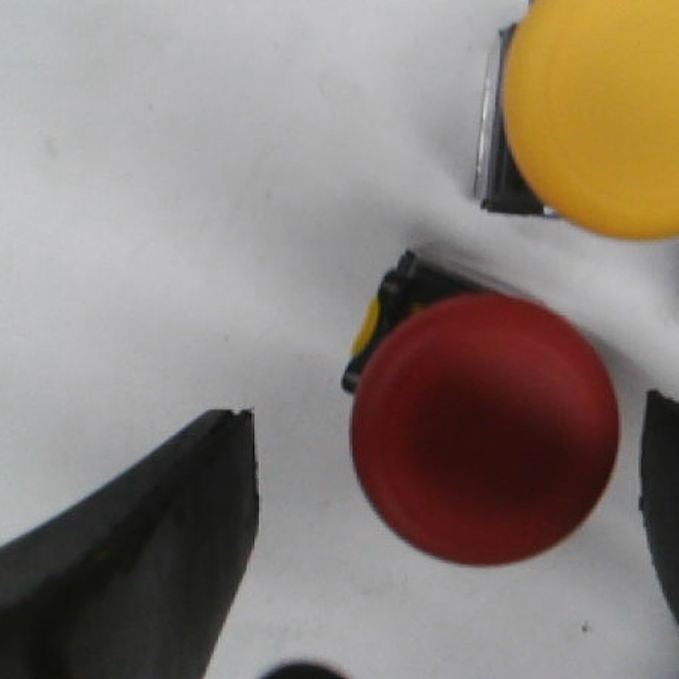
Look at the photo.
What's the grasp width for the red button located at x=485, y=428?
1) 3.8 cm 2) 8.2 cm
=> 1) 3.8 cm
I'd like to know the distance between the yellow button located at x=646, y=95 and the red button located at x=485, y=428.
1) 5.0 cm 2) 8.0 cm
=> 1) 5.0 cm
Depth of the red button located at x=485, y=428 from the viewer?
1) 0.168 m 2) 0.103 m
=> 2) 0.103 m
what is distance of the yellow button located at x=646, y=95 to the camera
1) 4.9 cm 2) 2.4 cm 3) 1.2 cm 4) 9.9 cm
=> 4) 9.9 cm
